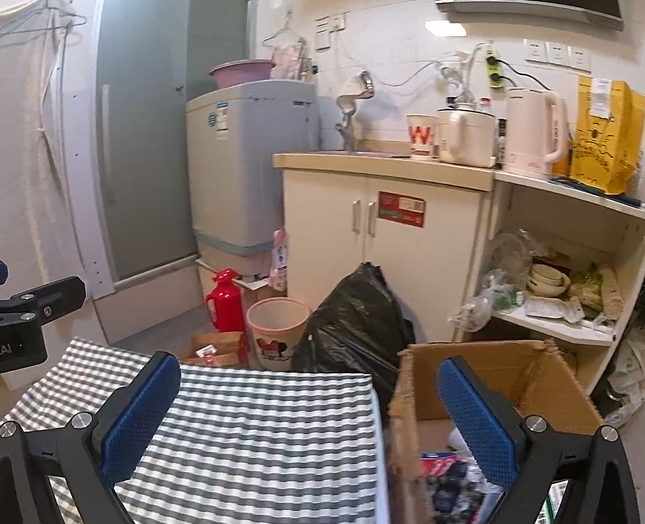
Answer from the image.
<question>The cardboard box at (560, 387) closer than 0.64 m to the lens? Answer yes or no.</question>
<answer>yes</answer>
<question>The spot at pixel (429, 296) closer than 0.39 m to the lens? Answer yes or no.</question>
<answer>no</answer>
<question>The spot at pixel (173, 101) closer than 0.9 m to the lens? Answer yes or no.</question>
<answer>no</answer>
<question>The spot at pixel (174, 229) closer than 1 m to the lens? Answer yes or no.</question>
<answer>no</answer>
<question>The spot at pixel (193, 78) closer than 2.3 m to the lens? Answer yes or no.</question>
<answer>yes</answer>
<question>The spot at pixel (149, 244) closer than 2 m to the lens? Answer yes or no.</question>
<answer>yes</answer>
